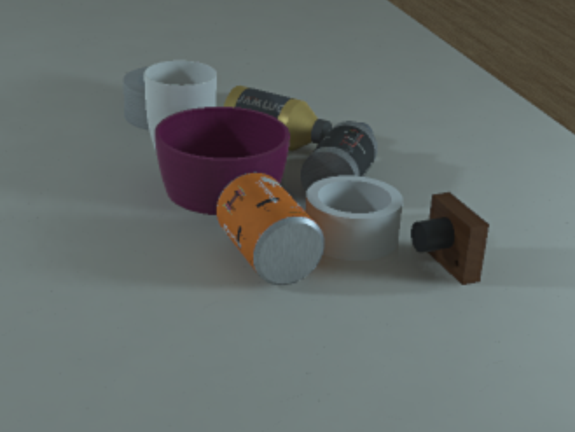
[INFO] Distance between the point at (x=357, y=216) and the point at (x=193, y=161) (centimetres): 18.6
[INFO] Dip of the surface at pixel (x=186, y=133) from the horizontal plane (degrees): 83
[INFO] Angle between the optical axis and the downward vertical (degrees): 63
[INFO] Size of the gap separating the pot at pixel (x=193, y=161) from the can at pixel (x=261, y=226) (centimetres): 3.5
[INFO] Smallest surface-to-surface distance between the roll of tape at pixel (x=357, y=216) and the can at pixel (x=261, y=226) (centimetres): 1.5
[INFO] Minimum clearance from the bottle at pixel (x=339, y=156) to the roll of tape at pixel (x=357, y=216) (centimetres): 1.5
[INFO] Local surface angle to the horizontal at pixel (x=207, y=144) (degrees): 78
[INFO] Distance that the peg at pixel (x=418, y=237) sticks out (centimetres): 3.1
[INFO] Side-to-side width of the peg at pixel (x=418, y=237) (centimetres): 3.1
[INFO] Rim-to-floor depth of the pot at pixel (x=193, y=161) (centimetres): 6.8
